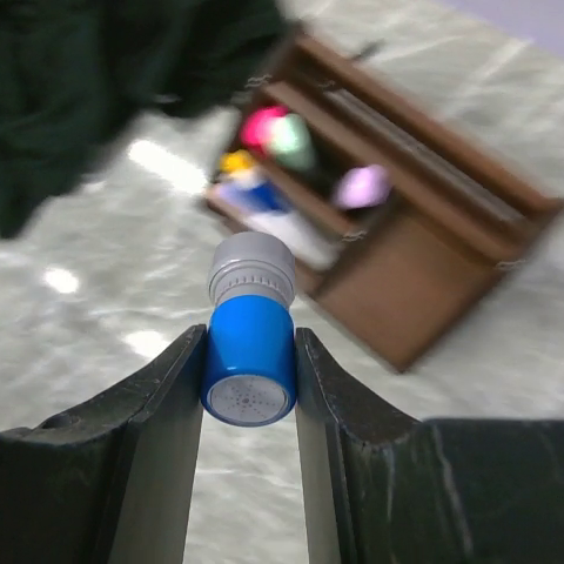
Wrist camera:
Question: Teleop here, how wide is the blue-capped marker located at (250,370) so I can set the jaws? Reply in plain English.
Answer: 2.5 centimeters or so.

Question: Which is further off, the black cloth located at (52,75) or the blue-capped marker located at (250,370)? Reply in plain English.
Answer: That's the black cloth.

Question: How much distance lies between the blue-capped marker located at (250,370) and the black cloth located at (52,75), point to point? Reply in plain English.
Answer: About 41.2 centimeters.

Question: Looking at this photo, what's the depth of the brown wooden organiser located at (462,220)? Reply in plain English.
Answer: About 25.8 centimeters from the camera.

